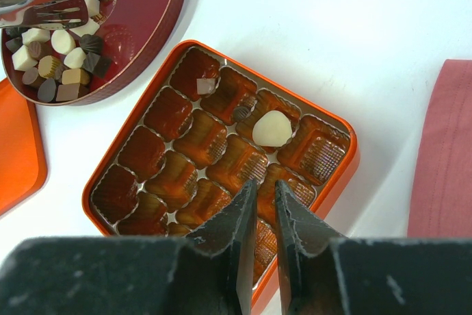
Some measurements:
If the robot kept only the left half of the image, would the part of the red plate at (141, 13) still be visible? yes
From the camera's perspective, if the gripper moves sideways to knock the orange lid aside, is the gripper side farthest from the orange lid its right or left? right
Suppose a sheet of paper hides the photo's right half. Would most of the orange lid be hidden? no
